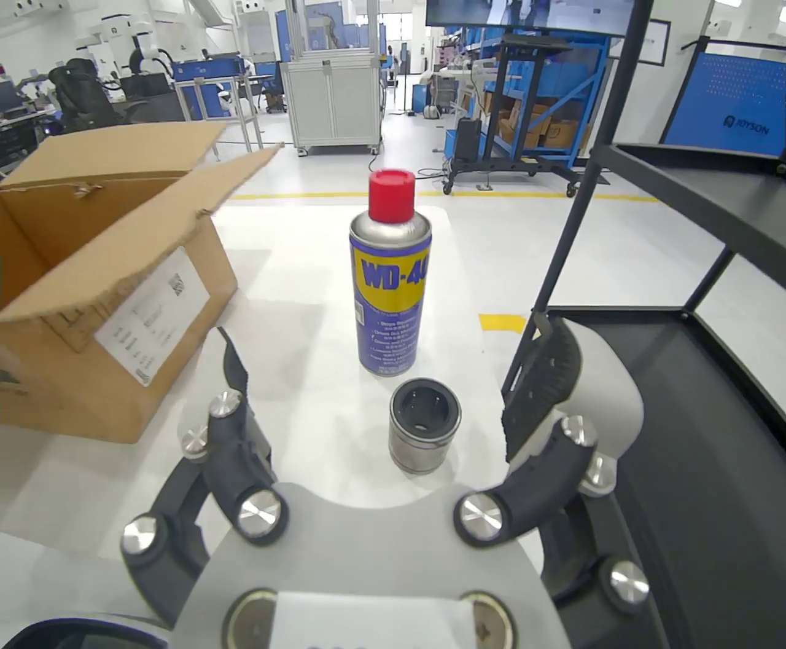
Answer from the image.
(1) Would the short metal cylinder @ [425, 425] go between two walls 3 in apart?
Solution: yes
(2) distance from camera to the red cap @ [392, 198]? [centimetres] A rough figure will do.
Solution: 20 cm
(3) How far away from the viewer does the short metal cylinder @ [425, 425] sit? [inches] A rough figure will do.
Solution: 9 in
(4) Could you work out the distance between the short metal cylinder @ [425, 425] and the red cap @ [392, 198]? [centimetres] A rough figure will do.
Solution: 16 cm
